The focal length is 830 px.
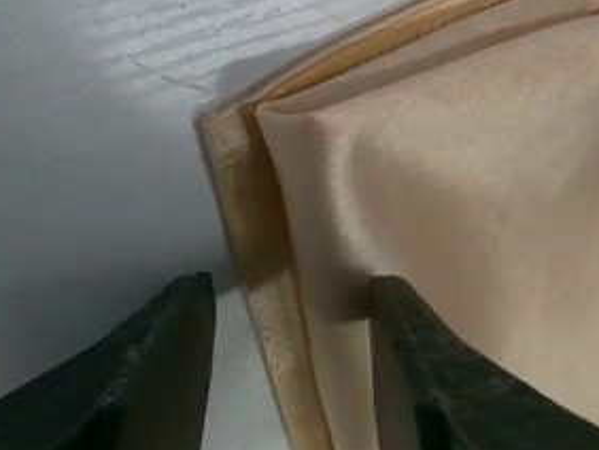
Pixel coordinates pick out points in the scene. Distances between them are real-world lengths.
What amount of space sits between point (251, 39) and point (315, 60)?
0.043 ft

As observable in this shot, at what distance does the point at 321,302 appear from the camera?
0.534 feet

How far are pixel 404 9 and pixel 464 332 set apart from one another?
3.09 inches

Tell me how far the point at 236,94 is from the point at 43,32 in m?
0.034

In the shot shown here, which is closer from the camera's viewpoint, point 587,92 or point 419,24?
point 419,24

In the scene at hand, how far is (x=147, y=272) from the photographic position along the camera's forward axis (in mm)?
146

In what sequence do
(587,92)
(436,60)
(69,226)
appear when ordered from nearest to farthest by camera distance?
1. (69,226)
2. (436,60)
3. (587,92)

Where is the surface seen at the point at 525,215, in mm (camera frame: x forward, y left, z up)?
(186, -51, 2)

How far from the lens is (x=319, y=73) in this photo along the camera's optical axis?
0.479ft

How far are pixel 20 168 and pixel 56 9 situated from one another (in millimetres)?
25

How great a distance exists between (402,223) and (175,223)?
0.149 feet

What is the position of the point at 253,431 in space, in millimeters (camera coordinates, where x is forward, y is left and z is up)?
(176, 10, -43)

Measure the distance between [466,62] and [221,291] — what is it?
0.210 feet

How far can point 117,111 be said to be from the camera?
0.427 ft

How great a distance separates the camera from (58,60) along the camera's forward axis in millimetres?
122

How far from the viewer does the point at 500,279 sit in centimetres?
19.1

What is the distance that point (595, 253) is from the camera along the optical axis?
211 mm

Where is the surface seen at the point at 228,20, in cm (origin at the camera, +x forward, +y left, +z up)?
(13.3, 1.1, 3.3)

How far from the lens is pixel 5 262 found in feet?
0.429

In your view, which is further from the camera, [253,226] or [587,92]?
[587,92]

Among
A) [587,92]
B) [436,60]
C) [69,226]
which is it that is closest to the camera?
[69,226]

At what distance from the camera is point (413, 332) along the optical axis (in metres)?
0.111
